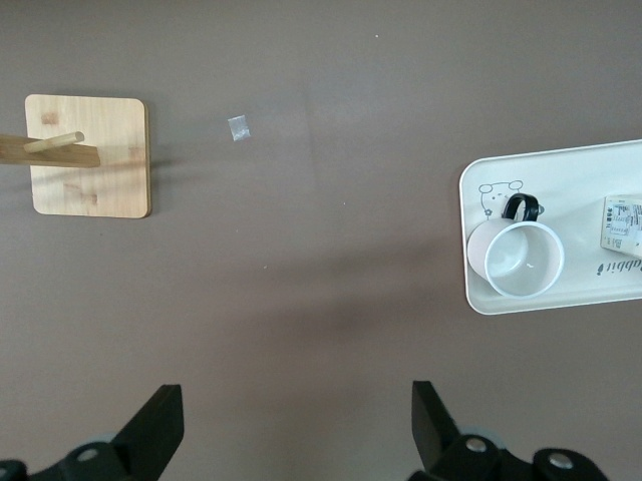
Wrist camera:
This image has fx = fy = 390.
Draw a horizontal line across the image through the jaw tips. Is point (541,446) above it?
no
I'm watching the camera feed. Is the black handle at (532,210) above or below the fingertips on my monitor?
above
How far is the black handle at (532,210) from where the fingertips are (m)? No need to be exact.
0.41
